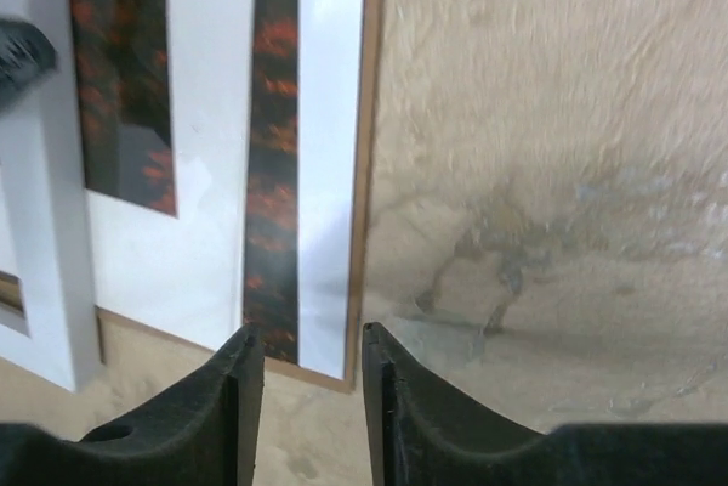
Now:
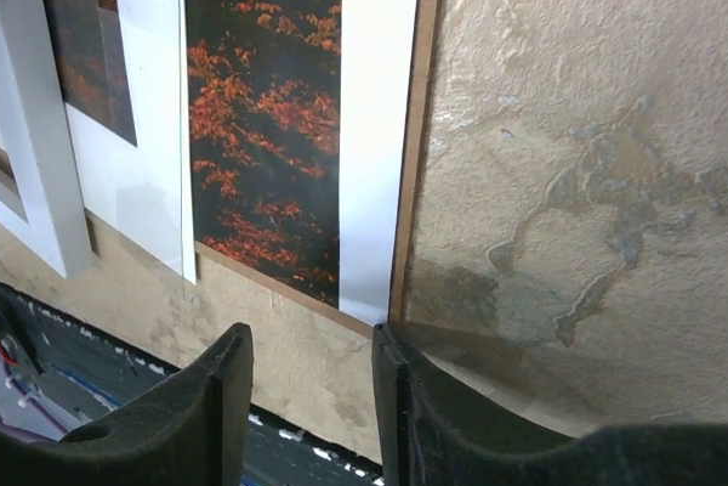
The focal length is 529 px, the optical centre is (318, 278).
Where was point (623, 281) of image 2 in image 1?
[512, 305]
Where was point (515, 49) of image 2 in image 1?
[420, 151]
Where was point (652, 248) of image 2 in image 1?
[528, 278]
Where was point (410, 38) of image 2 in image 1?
[344, 144]
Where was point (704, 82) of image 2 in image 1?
[540, 166]
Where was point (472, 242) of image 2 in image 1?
[401, 291]
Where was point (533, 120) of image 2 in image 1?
[437, 197]
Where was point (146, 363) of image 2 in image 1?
hidden
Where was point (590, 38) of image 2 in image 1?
[468, 141]
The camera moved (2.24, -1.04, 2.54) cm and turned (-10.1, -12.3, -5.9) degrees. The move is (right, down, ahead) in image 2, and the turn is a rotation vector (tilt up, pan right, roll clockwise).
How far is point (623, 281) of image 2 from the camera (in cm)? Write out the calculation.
Same point in image 1: (512, 305)
Lens distortion: small
Corrected for the turn = (512, 305) rotated by (10.1, 12.3, 5.9) degrees = (656, 238)
Shift in y = 238 - 281 = -43 px
Pixels from centre = 238 - 278 = -40 px
Depth = (focal length × move down - pixels from centre × move ahead) / shift = (529 × (-1.04) - (-40) × 2.54) / (-43) = (-550.16 - (-101.6)) / (-43) = -448.56 / (-43) = 10.4 cm
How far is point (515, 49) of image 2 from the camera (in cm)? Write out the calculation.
Same point in image 1: (420, 151)
Lens distortion: small
Corrected for the turn = (420, 151) rotated by (10.1, 12.3, 5.9) degrees = (576, 52)
Shift in x = 576 - 515 = 61 px
Pixels from centre = 576 - 318 = 258 px
Depth = (focal length × move right - pixels from centre × move ahead) / shift = (529 × 2.24 - 258 × 2.54) / 61 = (1184.96 - 655.32) / 61 = 529.64 / 61 = 8.7 cm
